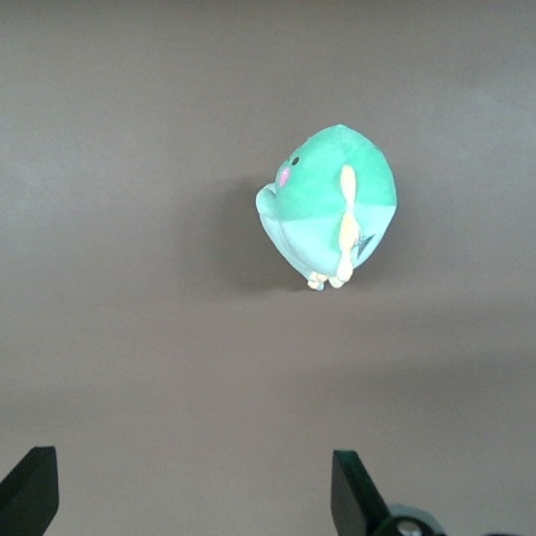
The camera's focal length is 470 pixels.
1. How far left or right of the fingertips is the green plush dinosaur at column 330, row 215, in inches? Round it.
4 inches right
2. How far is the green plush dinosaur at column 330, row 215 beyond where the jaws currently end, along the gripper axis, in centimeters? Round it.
23 centimeters
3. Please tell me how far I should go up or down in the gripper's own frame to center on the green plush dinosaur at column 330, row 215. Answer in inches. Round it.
4 inches up
